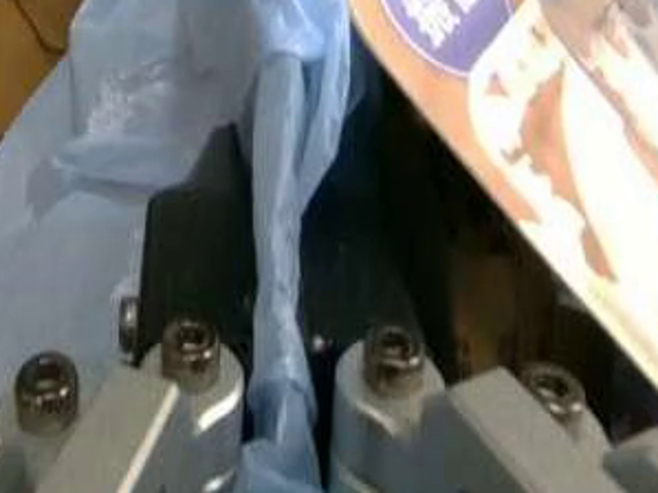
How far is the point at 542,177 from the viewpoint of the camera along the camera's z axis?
10.4cm

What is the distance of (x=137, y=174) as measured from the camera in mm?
125

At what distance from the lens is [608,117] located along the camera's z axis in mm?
116

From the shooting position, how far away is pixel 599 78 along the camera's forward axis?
0.387ft

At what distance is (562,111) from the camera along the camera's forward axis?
0.110 meters

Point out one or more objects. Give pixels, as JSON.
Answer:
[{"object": "bag", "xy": [254, 80]}]

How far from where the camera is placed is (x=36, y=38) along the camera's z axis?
116.8 centimetres

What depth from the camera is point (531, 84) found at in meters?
0.109

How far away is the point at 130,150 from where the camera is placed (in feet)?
0.415
